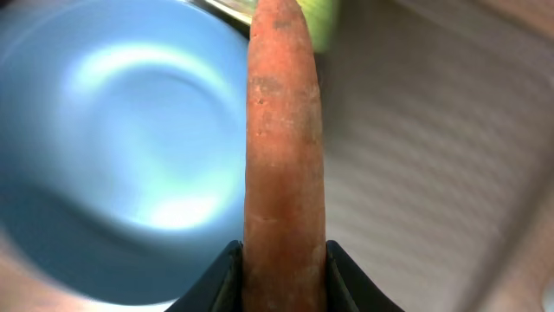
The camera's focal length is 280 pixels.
Prompt: closer one? pixel (432, 241) / pixel (52, 247)
Response: pixel (52, 247)

Prompt: distance from camera to pixel (328, 94)?
Response: 220mm

Prompt: Tell me the distance between the camera and pixel (517, 29).
Response: 216mm

Prompt: Determine the additional camera distance of pixel (169, 137) over pixel (259, 89).
Response: 130mm

